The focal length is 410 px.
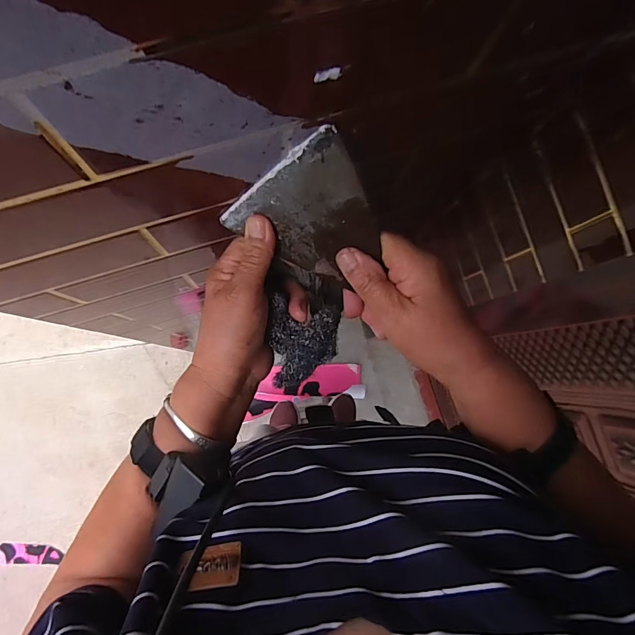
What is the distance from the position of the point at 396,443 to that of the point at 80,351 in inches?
71.12

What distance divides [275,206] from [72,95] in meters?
0.141

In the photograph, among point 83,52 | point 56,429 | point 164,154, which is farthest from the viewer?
point 56,429

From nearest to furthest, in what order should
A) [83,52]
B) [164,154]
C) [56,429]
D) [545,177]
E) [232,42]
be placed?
[83,52] < [232,42] < [164,154] < [545,177] < [56,429]

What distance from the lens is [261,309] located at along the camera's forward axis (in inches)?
11.34

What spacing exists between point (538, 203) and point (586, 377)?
19.01 inches

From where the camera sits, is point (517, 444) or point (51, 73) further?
point (517, 444)

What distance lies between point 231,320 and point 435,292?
13.6 centimetres

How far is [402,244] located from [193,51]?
6.46 inches

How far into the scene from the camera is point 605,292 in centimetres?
109.2

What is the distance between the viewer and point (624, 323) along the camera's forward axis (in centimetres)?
72.8

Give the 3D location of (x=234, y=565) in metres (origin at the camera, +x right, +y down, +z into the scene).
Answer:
(-0.042, 0.126, 0.194)

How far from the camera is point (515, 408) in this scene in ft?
0.893

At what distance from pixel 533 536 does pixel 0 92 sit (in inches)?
11.35

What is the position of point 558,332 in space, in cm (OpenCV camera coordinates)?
(50.2, 3.4, 88.2)

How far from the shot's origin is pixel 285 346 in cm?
30.6

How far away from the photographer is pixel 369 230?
0.272 m

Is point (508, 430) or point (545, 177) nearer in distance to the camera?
point (508, 430)

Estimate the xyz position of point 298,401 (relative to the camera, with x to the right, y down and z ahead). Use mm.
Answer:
(-82, 348, 1641)

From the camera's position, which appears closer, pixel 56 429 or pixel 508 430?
pixel 508 430

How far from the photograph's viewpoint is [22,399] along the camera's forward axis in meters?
1.660

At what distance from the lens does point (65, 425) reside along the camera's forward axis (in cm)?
169.1

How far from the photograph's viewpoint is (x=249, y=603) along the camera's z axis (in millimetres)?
178
